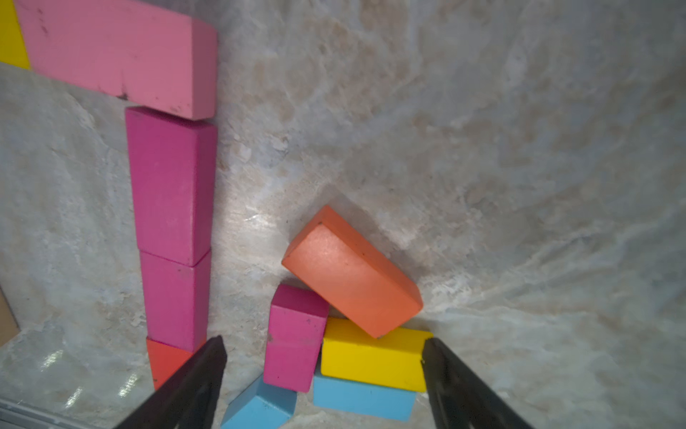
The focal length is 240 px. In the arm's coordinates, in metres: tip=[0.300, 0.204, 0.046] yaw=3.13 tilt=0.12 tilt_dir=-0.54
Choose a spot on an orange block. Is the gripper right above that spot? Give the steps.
Orange block: at (352, 274)
Where the gripper would land: (334, 309)
Offset right in the picture ≈ 0.009 m
Offset up in the picture ≈ 0.021 m
Picture right, in the arm's axes = (cos(yaw), sin(yaw)) = (cos(3.13), sin(3.13)) = (-1.000, 0.012)
Picture up, in the arm's axes = (-sin(yaw), cos(yaw)) = (-0.012, -1.000)
Move = offset right × picture right + offset up × picture up = 0.009 × (-1.000, 0.012) + 0.021 × (-0.012, -1.000) = (-0.009, -0.021) m
New position = tip + move = (0.300, 0.204) + (-0.009, -0.021) = (0.291, 0.183) m
Length of the move = √((-0.009)² + (-0.021)²) = 0.023 m
Lined up (within 0.02 m)? 0.023 ≥ 0.02, so no
